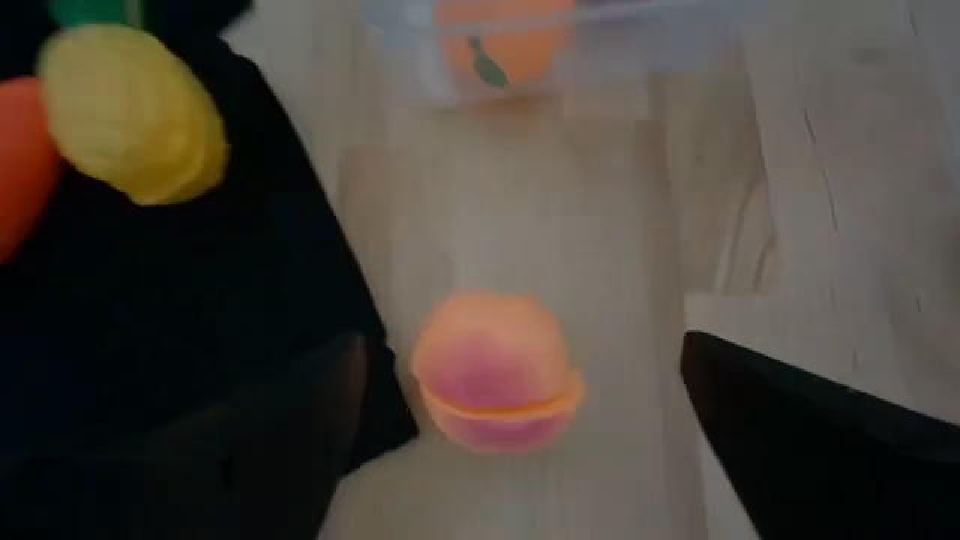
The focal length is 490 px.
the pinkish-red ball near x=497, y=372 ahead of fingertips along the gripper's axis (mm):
35
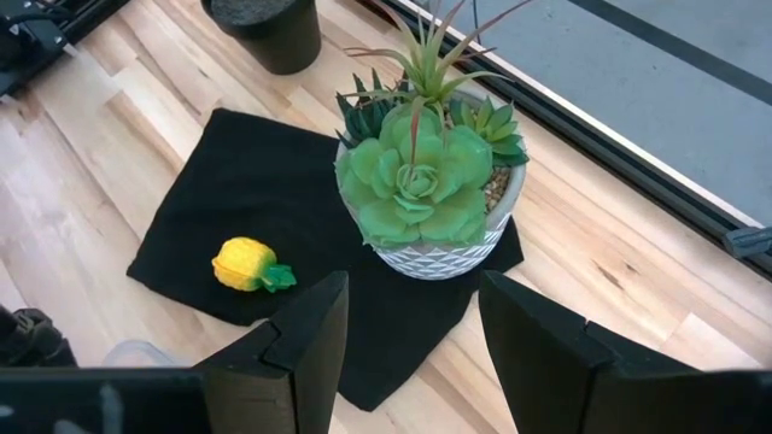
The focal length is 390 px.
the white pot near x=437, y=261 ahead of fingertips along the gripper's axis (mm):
171
